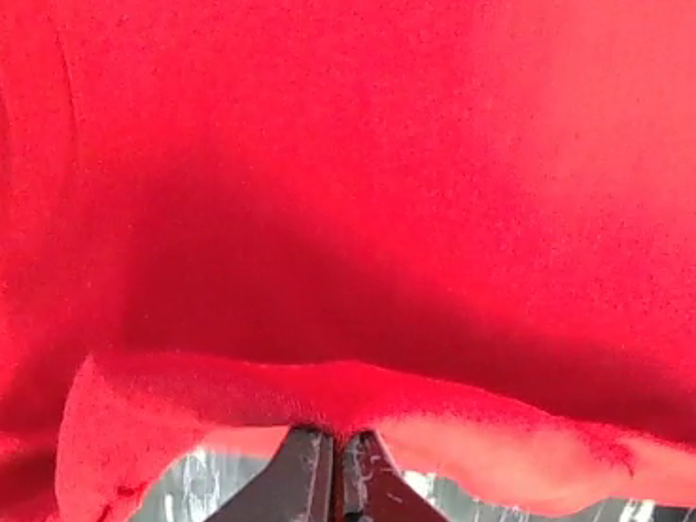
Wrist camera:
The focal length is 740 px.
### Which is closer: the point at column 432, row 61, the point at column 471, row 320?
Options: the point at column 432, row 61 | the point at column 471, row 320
the point at column 432, row 61

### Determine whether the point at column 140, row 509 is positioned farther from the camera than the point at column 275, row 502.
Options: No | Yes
Yes

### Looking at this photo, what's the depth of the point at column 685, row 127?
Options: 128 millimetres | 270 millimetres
270 millimetres

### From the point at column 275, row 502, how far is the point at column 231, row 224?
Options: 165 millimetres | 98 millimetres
165 millimetres

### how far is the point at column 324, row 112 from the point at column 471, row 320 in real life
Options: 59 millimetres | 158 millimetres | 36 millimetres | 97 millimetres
97 millimetres

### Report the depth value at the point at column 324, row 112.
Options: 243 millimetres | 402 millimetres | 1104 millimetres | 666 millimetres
243 millimetres

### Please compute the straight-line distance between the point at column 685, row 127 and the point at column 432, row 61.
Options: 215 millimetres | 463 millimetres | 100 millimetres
100 millimetres

